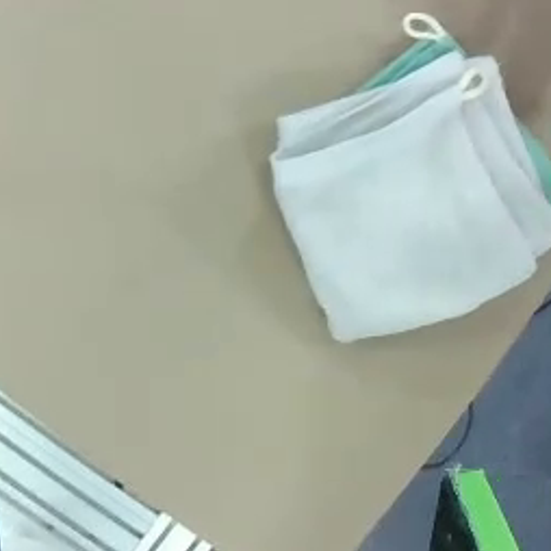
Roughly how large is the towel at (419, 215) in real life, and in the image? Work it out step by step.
Physical size ≈ 18.0 cm
Edges: (367, 85), (459, 312)
Apparent size = √((459 − 367)² + (312 − 85)²) = 245 px
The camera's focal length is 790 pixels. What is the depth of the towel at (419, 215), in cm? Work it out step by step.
Depth = focal length × physical size / apparent size = 790 × 18.0 / 245 = 58.0 cm
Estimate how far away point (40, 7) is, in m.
0.58
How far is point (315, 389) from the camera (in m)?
0.60
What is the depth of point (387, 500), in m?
0.60
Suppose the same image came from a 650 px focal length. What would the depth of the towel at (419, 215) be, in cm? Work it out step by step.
Depth = focal length × physical size / apparent size = 650 × 18.0 / 245 = 47.8 cm
